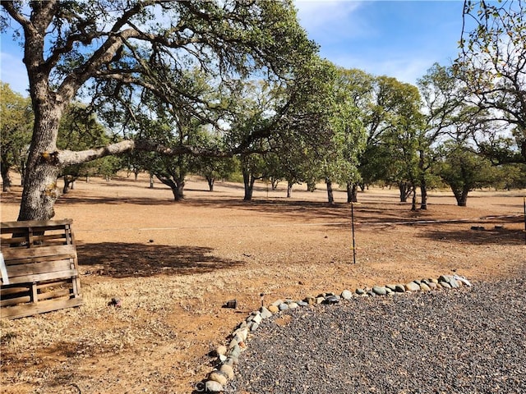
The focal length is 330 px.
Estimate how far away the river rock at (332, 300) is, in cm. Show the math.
Edge pixels: (323, 300), (339, 299)
Physical span: about 31.6 cm
Apparent span = sqrt((339 - 323)^2 + (300 - 299)^2) = 16 px
Distance from the camera = focal length * physical span / apparent span = 330 * 31.6 / 16 = 651.8 cm
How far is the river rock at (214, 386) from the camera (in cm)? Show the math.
Edge pixels: (204, 388), (223, 388)
Physical span: about 21.1 cm
Apparent span = 223 - 204 = 19 px
Distance from the camera = focal length * physical span / apparent span = 330 * 21.1 / 19 = 366.5 cm
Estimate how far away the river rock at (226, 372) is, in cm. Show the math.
Edge pixels: (221, 365), (233, 377)
Physical span: about 20.2 cm
Apparent span = sqrt((233 - 221)^2 + (377 - 365)^2) = 17 px
Distance from the camera = focal length * physical span / apparent span = 330 * 20.2 / 17 = 392.1 cm
